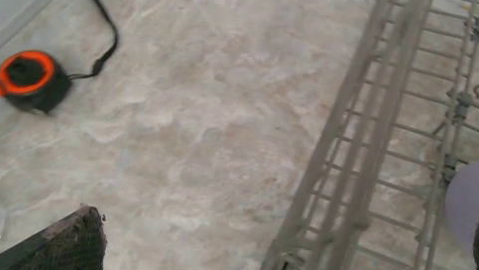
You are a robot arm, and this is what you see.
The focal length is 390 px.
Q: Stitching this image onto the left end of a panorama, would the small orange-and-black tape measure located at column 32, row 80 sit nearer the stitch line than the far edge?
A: no
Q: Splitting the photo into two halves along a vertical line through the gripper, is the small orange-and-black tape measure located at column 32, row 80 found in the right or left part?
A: left
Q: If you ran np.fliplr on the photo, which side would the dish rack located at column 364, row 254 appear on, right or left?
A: left
